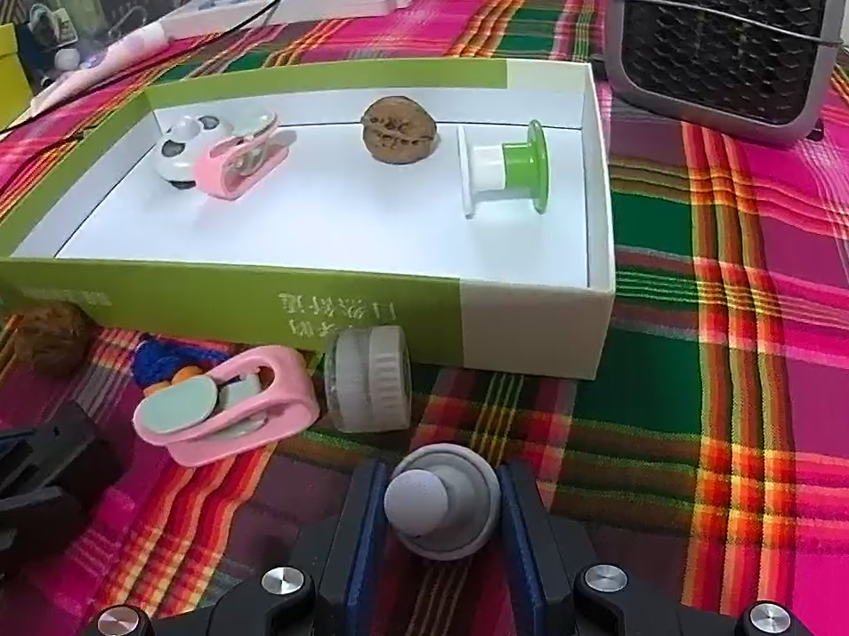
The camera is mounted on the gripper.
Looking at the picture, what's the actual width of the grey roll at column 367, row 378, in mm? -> I'd estimate 21mm.
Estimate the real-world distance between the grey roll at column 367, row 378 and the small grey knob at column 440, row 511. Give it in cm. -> Roughly 4.0cm.
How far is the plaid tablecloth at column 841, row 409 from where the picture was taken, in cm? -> Estimated at 13.4cm.
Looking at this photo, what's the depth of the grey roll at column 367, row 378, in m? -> Somewhere near 0.127m.
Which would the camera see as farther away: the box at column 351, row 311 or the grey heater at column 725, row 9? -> Looks like the grey heater.
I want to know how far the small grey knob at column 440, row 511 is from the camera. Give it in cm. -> I'd estimate 9.9cm.
